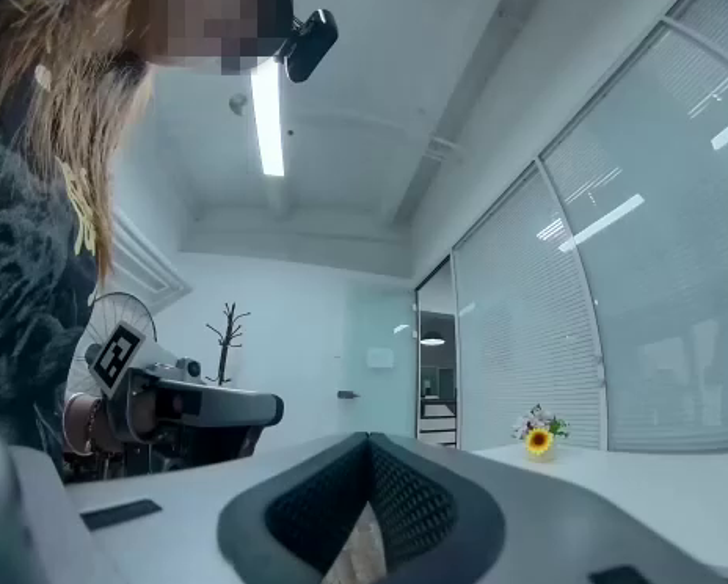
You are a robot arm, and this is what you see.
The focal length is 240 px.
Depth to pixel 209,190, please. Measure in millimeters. 2717 mm
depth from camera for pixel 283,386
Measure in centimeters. 226.4 cm
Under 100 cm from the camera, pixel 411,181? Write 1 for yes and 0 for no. 0
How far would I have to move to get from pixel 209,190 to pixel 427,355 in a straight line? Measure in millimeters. 3495 mm
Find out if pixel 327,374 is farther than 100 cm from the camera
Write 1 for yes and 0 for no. 1
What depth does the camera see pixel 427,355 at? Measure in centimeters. 264.0 cm
